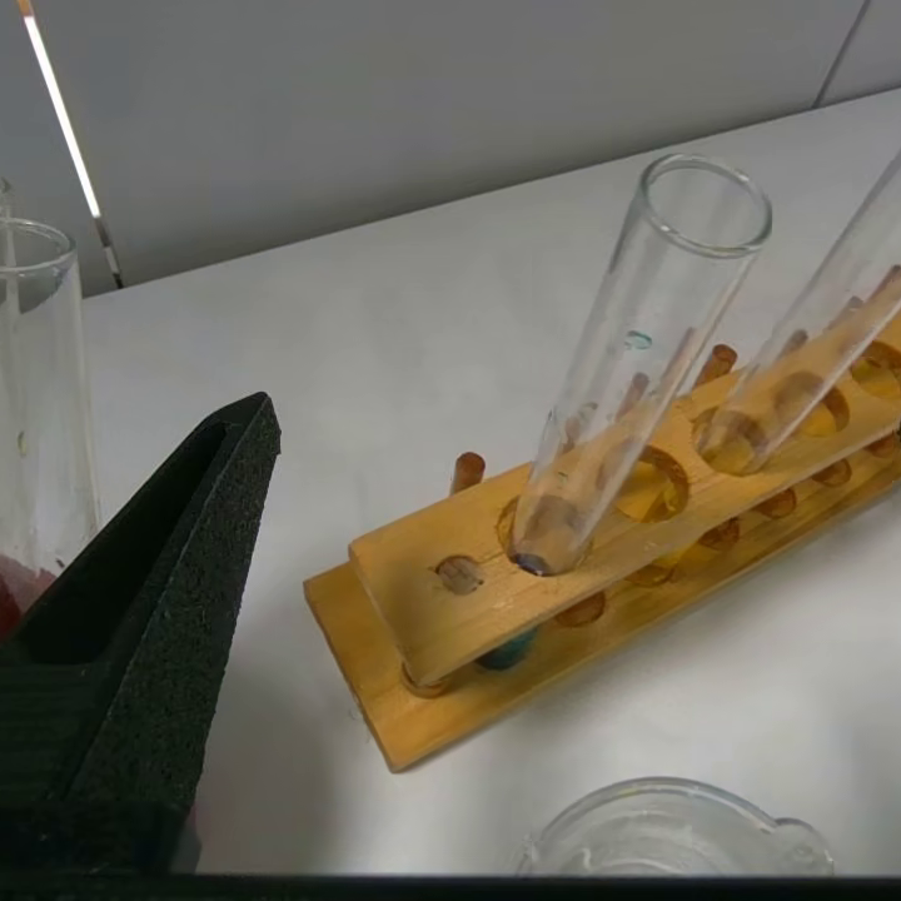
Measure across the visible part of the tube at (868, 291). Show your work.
Physical span ≈ 1.7 cm
Edge pixels: (826, 255), (894, 314)
Span in pixels = √((894 - 826)² + (314 - 255)²) = 90 px
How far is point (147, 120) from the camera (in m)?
0.29
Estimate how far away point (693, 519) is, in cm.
20.1
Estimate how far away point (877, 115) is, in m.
0.49
